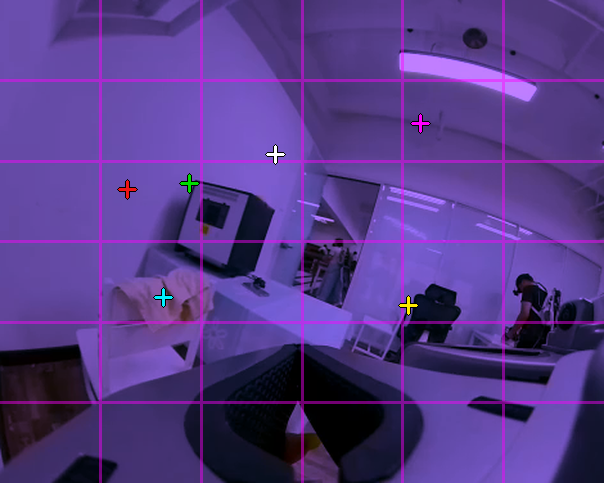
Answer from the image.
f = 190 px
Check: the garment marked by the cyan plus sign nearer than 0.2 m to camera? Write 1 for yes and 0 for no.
0
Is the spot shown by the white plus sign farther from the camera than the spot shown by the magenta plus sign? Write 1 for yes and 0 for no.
0
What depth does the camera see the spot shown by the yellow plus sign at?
Estimated at 2.36 m.
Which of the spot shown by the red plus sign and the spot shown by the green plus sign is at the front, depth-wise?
Looks like the spot shown by the red plus sign.
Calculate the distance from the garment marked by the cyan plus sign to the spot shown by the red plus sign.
Just about 0.85 m.
